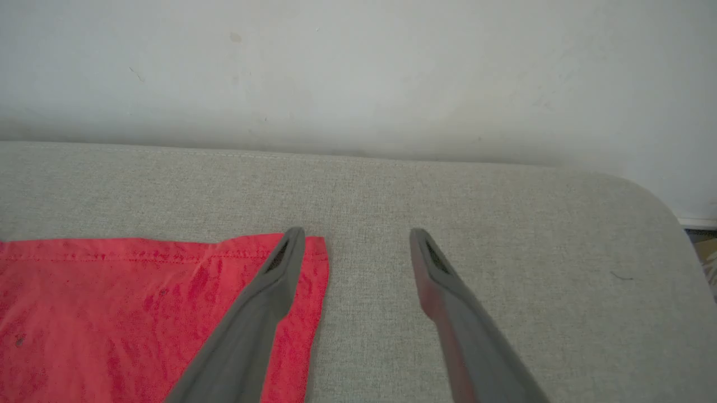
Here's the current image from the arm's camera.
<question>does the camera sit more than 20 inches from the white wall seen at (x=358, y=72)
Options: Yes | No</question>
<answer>No</answer>
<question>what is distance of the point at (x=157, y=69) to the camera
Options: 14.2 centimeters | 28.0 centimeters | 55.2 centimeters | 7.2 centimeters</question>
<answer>28.0 centimeters</answer>
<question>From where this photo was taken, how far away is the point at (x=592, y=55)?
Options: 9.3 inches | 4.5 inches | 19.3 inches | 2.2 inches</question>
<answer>9.3 inches</answer>
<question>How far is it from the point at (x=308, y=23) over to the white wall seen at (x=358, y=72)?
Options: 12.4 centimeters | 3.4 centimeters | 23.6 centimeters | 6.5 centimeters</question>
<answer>6.5 centimeters</answer>
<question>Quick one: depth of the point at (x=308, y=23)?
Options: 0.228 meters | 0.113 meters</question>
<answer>0.228 meters</answer>
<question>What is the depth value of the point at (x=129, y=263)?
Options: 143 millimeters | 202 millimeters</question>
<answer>202 millimeters</answer>
